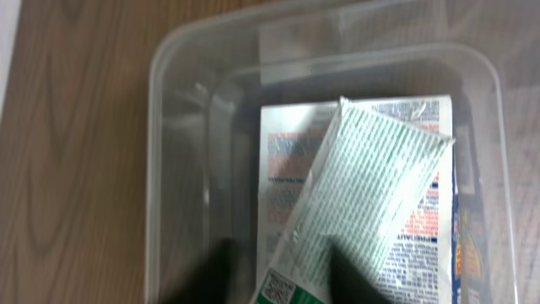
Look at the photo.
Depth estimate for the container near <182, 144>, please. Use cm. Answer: 22.3cm.
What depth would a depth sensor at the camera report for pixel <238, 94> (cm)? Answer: 20.9cm.
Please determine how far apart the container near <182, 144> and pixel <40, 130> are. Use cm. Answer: 18.3cm.
